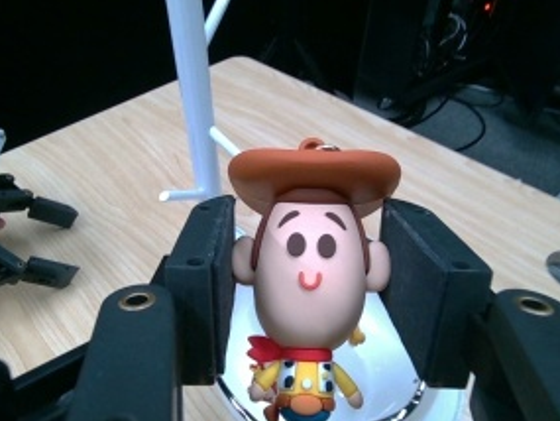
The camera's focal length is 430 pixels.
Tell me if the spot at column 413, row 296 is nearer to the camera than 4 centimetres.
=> nope
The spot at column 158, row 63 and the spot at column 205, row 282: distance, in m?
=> 1.221 metres
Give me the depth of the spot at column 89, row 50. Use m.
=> 1.010 metres
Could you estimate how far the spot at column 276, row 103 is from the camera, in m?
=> 0.579 metres
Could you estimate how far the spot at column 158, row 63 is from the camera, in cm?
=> 117.5 centimetres
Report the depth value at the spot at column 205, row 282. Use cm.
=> 7.3 centimetres
